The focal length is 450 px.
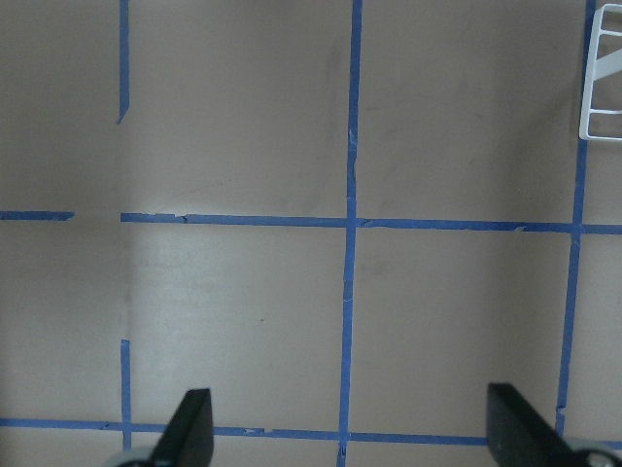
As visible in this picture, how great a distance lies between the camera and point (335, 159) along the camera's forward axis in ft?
1.571

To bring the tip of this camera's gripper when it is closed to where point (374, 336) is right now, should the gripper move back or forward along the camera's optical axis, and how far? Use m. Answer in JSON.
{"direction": "forward", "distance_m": 0.335}

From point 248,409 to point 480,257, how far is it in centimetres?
30.5

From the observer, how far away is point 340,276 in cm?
49.0

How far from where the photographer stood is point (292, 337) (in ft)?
1.634

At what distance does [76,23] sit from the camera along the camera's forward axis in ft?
1.555

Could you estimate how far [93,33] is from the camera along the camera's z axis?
47.4 cm

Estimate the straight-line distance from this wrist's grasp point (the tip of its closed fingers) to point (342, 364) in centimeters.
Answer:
35.0

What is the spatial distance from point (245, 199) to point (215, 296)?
0.364 feet

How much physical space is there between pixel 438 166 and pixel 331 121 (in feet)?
0.402

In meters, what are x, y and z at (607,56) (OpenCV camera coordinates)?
(0.287, -0.172, 0.437)

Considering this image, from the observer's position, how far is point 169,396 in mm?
509

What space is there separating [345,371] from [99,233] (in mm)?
309

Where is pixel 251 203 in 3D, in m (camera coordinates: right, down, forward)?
(-0.066, -0.032, 0.486)

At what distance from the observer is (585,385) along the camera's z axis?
0.493 meters

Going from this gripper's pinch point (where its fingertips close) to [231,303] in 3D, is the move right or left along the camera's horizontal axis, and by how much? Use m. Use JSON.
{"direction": "left", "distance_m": 0.101}

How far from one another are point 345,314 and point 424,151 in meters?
0.194

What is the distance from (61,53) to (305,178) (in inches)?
11.45

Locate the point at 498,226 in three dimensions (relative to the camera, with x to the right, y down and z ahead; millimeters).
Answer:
(196, -8, 480)

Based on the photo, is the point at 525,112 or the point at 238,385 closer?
the point at 525,112

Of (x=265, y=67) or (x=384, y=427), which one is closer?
(x=265, y=67)

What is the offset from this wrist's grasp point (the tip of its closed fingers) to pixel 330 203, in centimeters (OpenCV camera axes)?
(0.7, -8.9, 32.3)

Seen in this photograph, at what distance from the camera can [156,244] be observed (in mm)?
493

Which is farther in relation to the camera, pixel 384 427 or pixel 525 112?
pixel 384 427

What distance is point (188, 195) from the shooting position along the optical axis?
0.487m
